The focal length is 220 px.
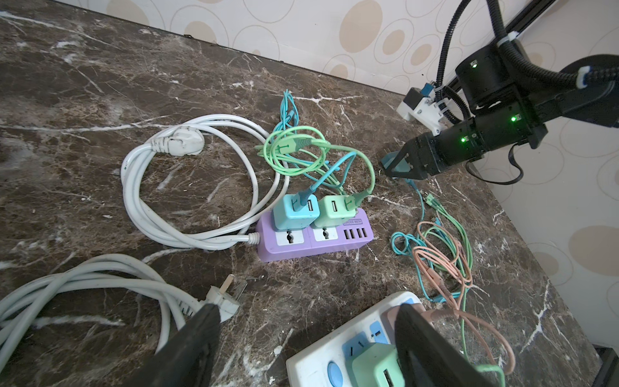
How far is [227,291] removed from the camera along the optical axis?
0.228 meters

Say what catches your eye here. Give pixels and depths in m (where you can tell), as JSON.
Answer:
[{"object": "purple strip", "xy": [301, 247], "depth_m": 0.253}, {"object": "thin teal cable", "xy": [423, 210]}, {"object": "blue charger", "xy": [294, 211], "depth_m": 0.218}, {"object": "green charger", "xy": [334, 209], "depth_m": 0.243}, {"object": "white cord plug", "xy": [224, 298]}]

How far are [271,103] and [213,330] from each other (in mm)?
371

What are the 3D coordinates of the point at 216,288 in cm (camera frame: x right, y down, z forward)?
(-8.7, 8.6, 21.0)

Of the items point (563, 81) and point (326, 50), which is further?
point (326, 50)

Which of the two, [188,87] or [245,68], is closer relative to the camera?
[188,87]

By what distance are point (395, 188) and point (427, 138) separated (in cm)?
11.2

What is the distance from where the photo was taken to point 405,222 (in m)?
0.394

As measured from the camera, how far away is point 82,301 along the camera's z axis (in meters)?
0.181

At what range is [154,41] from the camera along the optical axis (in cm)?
35.0

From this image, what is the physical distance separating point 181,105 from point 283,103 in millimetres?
149

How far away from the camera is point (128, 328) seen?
185mm

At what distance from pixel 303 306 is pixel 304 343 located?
0.034 metres

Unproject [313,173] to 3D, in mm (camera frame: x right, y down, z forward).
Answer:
(11, -31, 358)

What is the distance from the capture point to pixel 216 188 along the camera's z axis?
276 millimetres

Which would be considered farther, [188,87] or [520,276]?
[520,276]

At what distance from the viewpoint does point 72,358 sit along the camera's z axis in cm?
16.6

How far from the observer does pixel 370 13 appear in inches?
19.07
